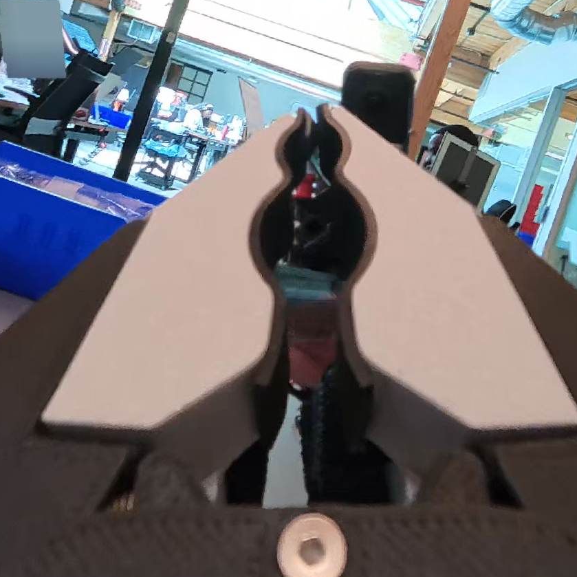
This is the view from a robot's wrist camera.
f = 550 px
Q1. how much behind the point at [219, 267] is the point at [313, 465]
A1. 14.6cm

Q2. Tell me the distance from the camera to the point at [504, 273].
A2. 8.3cm

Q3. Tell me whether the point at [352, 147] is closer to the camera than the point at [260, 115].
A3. yep

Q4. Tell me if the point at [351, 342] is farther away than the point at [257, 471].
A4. nope

